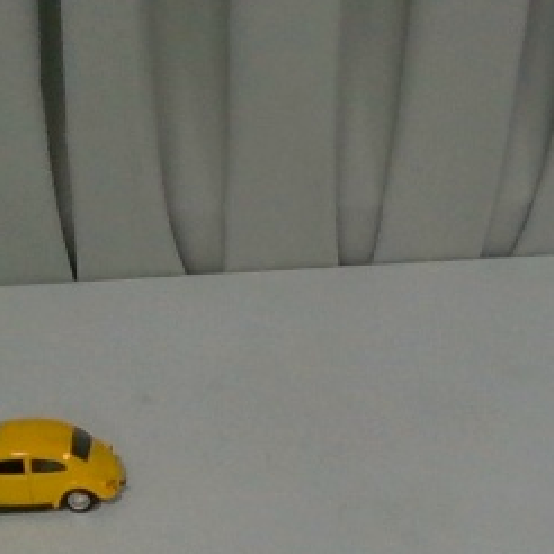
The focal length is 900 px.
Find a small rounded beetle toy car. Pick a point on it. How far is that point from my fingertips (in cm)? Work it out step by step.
Where the fingertips would meet: at (274, 541), depth ≈ 10.0 cm
Small rounded beetle toy car: at (34, 462), depth ≈ 46.6 cm
Forward = object depth − fingertip depth = 46.6 − 10.0 = 36.6 cm
Right of the fingertips ≈ -9.5 cm
Down from the fingertips ≈ 4.1 cm
Total distance = √(forward² + right² + down²) = √(36.6² + (-9.5)² + 4.1²) = 38.0 cm
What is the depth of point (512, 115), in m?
0.66
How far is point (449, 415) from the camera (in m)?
0.58
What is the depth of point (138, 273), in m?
0.70
